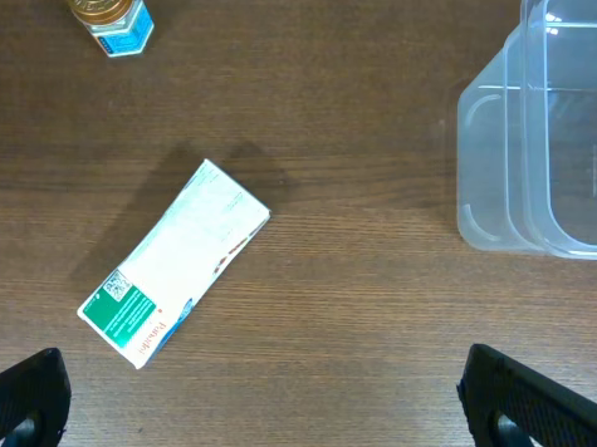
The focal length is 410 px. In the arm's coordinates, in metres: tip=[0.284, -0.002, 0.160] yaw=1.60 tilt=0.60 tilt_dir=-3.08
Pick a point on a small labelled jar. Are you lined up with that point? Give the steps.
Small labelled jar: at (115, 16)
Where the gripper would land, going straight down: (272, 314)
Error right in the image ≈ -0.097 m
Error up in the image ≈ 0.181 m
Image right, in the arm's axes = (cos(yaw), sin(yaw)) = (cos(1.60), sin(1.60)) = (-0.029, 1.000)
Image up, in the arm's axes = (-sin(yaw), cos(yaw)) = (-1.000, -0.029)
Move = error right * image right + error up * image up = -0.097 * (-0.029, 1.000) + 0.181 * (-1.000, -0.029) = (-0.178, -0.102) m
New position = tip + move = (0.284, -0.002) + (-0.178, -0.102) = (0.106, -0.104) m
Distance to move = sqrt((-0.178)^2 + (-0.102)^2) = 0.205 m
Lined up (within 0.02 m)? 0.205 >= 0.02, so no
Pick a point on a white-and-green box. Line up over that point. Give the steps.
White-and-green box: at (135, 310)
Where the gripper would land, going straight down: (272, 314)
Error right in the image ≈ -0.078 m
Error up in the image ≈ 0.004 m
Image right, in the arm's axes = (cos(yaw), sin(yaw)) = (cos(1.60), sin(1.60)) = (-0.029, 1.000)
Image up, in the arm's axes = (-sin(yaw), cos(yaw)) = (-1.000, -0.029)
Move = error right * image right + error up * image up = -0.078 * (-0.029, 1.000) + 0.004 * (-1.000, -0.029) = (-0.002, -0.078) m
New position = tip + move = (0.284, -0.002) + (-0.002, -0.078) = (0.282, -0.080) m
Distance to move = sqrt((-0.002)^2 + (-0.078)^2) = 0.078 m
Lined up to begin with (within 0.02 m)? 0.078 >= 0.02, so no
